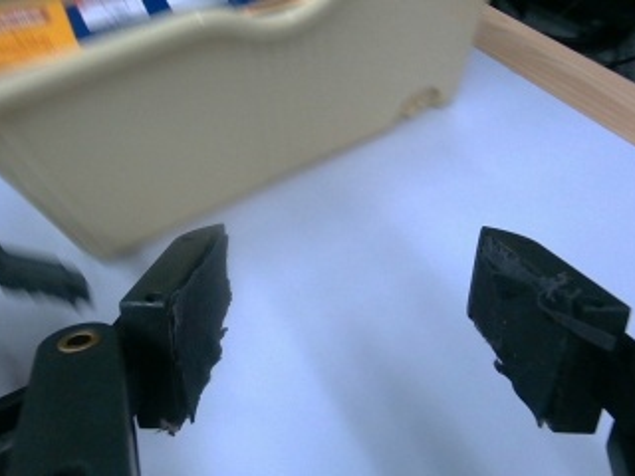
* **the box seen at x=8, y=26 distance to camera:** 25 centimetres
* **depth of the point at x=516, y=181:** 34 centimetres
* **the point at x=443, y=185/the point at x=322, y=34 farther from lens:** The point at x=443, y=185
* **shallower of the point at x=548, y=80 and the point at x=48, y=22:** The point at x=48, y=22
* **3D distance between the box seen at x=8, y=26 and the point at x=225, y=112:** 14 centimetres
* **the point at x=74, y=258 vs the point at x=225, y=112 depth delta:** 5 centimetres
